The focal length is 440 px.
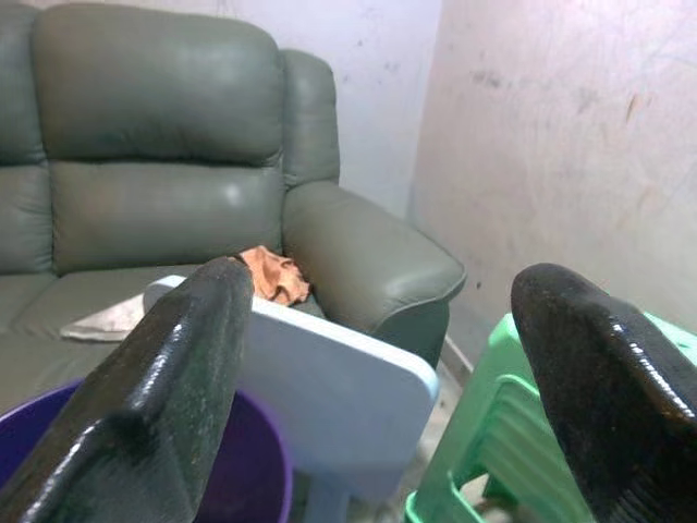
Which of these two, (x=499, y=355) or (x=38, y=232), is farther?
(x=38, y=232)

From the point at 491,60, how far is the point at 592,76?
0.34 meters

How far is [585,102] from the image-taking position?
0.88 meters

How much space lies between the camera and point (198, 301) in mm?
74

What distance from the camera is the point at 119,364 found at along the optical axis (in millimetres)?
62

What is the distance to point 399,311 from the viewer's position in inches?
30.00

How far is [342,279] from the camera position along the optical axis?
0.84 meters

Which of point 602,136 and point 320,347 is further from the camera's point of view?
point 602,136

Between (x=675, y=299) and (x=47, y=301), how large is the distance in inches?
44.39

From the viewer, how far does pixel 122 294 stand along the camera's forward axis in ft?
2.86

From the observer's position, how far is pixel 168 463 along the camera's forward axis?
62 mm

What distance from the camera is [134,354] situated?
63 mm

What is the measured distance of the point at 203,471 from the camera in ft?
0.24

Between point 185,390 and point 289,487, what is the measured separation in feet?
1.12

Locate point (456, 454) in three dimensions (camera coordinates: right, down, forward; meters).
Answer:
(0.176, 0.320, 0.707)

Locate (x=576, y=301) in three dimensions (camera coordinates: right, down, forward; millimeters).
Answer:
(40, 8, 76)

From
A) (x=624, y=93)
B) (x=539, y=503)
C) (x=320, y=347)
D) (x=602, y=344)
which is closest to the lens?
(x=602, y=344)

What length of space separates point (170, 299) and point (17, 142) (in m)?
1.13

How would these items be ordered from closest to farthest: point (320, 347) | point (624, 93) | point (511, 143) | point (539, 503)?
1. point (320, 347)
2. point (539, 503)
3. point (624, 93)
4. point (511, 143)

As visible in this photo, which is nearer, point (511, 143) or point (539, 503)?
point (539, 503)

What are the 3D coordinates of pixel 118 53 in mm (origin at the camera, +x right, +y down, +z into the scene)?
(-491, -432, 942)

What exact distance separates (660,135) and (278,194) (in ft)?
2.64

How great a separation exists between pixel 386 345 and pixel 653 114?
25.82 inches
